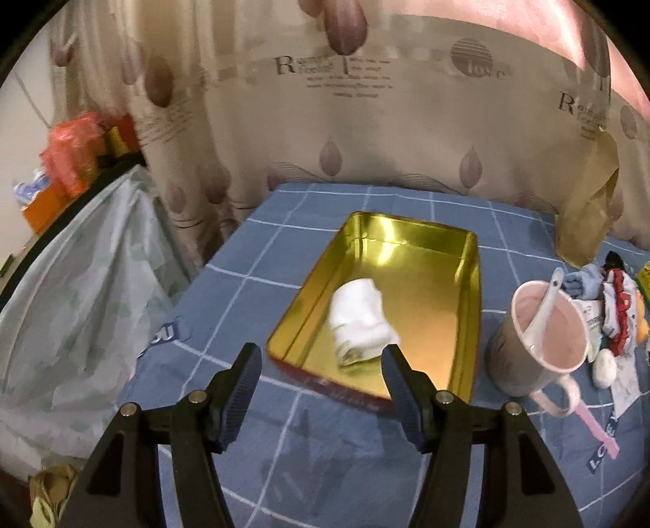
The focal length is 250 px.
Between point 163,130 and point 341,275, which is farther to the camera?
point 163,130

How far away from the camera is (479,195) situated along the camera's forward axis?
42.0 centimetres

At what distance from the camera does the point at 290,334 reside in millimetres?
243

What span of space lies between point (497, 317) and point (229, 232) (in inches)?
27.93

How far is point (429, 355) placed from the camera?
0.742ft

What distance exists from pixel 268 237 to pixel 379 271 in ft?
0.62

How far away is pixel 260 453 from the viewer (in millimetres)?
179

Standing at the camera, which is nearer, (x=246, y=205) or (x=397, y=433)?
(x=397, y=433)

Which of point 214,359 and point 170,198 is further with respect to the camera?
point 170,198

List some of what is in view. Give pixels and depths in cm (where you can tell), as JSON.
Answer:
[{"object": "rolled white cloth", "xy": [360, 321], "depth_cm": 23.1}, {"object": "gold tin tray", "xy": [467, 284], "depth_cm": 27.0}, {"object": "pink mug", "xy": [548, 337]}]

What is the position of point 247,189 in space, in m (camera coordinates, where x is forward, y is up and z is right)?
(0.550, 0.217, -0.175)

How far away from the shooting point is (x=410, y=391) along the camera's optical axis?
7.7 cm

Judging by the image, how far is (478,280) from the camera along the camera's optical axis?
0.22 meters

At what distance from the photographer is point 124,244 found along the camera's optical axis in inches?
20.12

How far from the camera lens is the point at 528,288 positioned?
17.3 centimetres

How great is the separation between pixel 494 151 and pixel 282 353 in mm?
501

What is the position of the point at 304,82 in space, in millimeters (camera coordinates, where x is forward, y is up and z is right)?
(357, 368, -30)

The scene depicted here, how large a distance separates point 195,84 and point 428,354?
0.67 metres
